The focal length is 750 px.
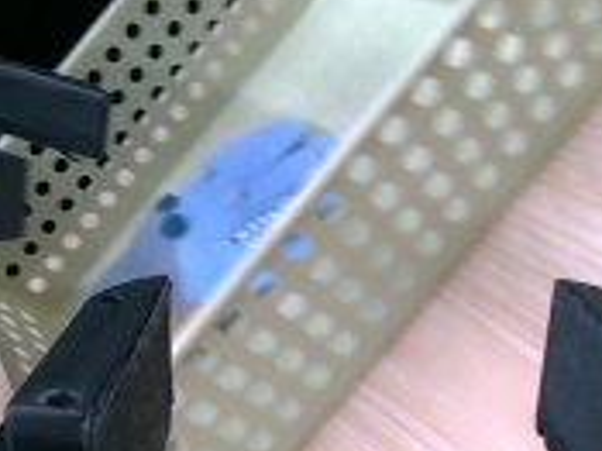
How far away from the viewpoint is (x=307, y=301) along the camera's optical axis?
23.6 centimetres

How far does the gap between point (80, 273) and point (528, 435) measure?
0.27 m

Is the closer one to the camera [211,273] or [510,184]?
[510,184]

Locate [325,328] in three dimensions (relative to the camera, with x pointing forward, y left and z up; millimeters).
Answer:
(246, -8, -34)

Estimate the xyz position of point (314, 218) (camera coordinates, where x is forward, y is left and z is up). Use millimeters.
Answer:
(221, -4, 2)

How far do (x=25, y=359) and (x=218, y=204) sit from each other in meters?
0.12

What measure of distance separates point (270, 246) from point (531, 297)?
0.310 feet

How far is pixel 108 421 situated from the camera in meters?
0.07

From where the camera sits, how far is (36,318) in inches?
15.50

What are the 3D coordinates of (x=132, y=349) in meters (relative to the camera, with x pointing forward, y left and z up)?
(0.082, 0.019, -0.014)

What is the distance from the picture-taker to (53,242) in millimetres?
393

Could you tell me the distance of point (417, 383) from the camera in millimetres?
257

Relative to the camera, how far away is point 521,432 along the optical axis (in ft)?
0.74

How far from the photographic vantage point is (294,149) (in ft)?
1.12

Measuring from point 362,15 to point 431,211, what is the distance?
17.1cm

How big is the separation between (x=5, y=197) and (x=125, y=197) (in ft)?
0.71

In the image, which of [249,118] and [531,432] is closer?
[531,432]

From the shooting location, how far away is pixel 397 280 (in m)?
0.26

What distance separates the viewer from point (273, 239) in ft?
0.69

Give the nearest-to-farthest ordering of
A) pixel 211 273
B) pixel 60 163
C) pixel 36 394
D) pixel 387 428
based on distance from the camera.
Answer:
1. pixel 36 394
2. pixel 387 428
3. pixel 211 273
4. pixel 60 163

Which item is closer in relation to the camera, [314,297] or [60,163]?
[314,297]

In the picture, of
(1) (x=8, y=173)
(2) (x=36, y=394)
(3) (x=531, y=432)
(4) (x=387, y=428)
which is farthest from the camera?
(4) (x=387, y=428)

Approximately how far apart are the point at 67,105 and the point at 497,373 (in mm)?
166
